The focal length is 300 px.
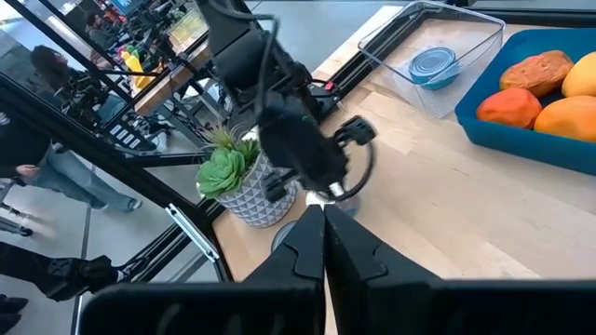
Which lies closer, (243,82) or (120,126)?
(243,82)

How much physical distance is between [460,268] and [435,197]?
0.110 metres

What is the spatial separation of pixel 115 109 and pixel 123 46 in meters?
0.552

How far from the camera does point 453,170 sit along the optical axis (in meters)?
0.460

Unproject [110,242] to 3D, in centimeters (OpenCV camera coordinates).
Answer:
(-170.8, 70.5, 275.2)

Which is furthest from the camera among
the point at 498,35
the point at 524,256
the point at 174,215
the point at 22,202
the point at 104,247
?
the point at 22,202

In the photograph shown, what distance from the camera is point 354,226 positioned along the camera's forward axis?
0.279 feet

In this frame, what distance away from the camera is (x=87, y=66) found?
163.5 cm

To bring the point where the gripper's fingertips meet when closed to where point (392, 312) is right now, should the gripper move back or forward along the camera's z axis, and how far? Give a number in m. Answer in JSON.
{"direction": "back", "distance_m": 0.060}

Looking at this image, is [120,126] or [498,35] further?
[120,126]

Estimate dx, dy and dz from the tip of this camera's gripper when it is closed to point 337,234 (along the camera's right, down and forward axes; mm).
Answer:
(1, 0, -27)

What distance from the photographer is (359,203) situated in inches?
20.25

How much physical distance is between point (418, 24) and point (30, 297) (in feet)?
13.020

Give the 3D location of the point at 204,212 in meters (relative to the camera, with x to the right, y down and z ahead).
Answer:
(-0.214, 0.109, 0.699)

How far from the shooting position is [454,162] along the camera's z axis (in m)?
0.466

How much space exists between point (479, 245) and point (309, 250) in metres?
0.391

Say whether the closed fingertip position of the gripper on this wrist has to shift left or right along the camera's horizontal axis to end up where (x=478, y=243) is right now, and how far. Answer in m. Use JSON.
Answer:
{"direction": "right", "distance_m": 0.219}

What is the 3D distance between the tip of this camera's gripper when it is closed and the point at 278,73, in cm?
29.9

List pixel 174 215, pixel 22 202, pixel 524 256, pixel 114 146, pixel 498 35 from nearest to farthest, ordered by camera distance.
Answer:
1. pixel 524 256
2. pixel 498 35
3. pixel 114 146
4. pixel 174 215
5. pixel 22 202

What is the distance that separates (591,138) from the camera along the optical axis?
0.329 meters

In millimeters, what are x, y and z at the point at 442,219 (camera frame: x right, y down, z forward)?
(205, 75, 422)

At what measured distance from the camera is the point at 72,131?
1.643ft

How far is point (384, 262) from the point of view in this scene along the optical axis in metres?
0.065

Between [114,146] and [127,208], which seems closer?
[114,146]

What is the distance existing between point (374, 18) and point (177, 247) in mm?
804

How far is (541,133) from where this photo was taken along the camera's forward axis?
1.165 feet
